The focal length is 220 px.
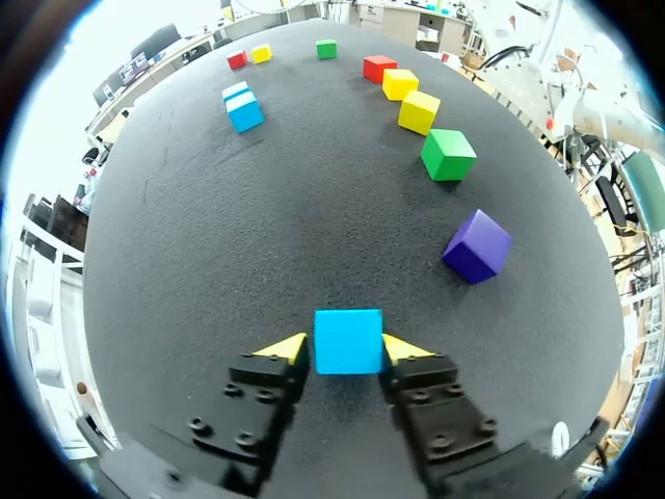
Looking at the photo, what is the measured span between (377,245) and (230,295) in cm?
10.3

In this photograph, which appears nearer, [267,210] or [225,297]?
[225,297]

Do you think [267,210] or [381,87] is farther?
[381,87]

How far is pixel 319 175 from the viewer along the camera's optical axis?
158 mm

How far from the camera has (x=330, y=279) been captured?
0.13 meters

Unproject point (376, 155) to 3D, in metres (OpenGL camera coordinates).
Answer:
(0.028, 0.080, -0.164)

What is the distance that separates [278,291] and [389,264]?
0.07m

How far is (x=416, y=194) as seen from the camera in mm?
151

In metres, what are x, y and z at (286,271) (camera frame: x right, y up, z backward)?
(-0.036, -0.011, -0.134)

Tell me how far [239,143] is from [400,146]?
151mm

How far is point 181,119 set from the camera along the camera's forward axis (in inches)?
8.40

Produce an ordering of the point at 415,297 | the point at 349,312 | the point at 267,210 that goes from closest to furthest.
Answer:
the point at 349,312
the point at 415,297
the point at 267,210

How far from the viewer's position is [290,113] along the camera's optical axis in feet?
0.62

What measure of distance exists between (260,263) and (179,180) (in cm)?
14.2

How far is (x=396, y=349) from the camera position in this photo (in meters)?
0.09

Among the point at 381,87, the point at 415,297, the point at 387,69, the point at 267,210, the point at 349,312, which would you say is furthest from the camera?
the point at 381,87

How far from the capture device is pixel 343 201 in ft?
0.49

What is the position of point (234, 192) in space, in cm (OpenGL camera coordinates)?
(-8.8, 5.0, -15.7)

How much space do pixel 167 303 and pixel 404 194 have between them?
0.658ft

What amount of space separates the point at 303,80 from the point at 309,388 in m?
0.33

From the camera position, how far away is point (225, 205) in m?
0.15

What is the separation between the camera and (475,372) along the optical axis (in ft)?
0.35
